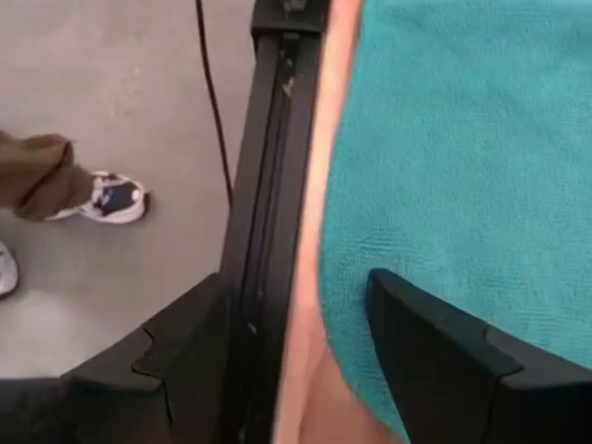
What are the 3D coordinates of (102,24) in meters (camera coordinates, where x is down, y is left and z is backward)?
(-0.529, 0.519, -1.084)

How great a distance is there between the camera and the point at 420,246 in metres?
0.115

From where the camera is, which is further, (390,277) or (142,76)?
(142,76)

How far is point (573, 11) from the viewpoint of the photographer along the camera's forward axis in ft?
0.439

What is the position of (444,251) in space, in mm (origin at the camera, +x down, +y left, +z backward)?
(8, -40, -116)

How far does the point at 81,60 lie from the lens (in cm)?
104.3

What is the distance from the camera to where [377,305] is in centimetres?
10.0

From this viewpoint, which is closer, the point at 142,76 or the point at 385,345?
the point at 385,345

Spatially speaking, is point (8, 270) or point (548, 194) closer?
point (548, 194)

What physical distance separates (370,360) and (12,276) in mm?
962

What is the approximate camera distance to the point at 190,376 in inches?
2.58

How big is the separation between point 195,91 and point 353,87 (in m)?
0.950

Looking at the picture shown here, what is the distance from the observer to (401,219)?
11.7 cm

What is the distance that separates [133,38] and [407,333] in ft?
3.900

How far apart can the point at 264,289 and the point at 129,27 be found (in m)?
1.183

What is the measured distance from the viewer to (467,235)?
4.62 inches

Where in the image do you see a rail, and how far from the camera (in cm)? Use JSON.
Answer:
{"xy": [262, 152], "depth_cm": 12.4}

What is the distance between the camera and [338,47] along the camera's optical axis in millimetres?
135
